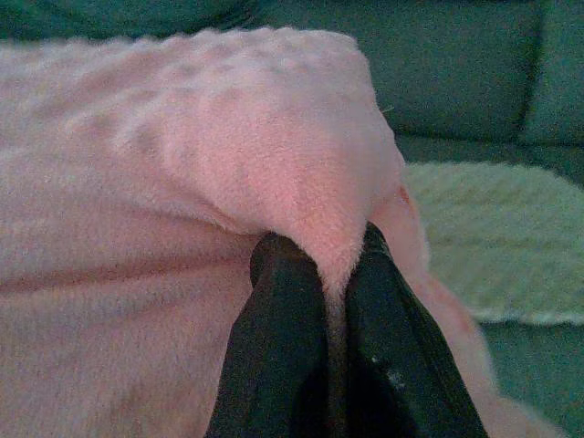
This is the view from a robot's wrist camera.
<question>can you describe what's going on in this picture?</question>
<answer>a black two-fingered gripper is pinching a soft pink fabric with a bumpy texture. behind it is a dark green surface that looks like a couch, with a pale cream fuzzy item lying on the right. the photo is a bit dim and grainy.</answer>
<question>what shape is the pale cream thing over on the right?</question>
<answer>roughly rectangular with a rounded corner</answer>
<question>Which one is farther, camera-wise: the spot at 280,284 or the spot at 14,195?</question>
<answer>spot at 14,195</answer>
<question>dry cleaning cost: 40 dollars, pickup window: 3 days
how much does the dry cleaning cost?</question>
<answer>the dry cleaning costs 40 dollars.</answer>
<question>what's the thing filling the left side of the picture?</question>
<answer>a fuzzy pink cloth, like a blanket</answer>
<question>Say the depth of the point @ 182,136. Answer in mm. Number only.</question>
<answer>98</answer>
